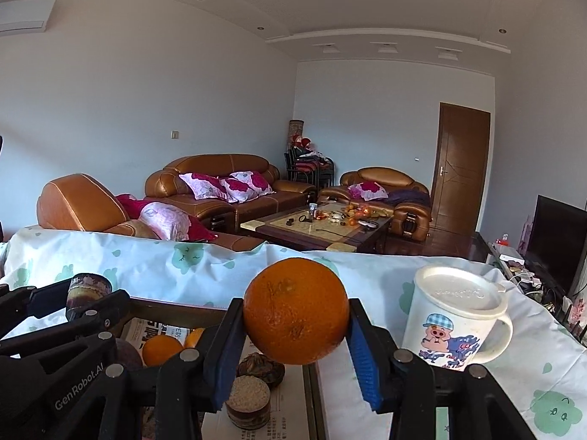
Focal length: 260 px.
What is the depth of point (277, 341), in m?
0.093
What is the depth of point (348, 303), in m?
0.105
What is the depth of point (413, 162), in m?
3.813
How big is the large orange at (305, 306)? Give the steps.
Physical span ≈ 4.3 cm
Edges: (248, 335), (343, 287)
Span in the image = √((343 - 248)² + (335 - 287)²) = 106 px
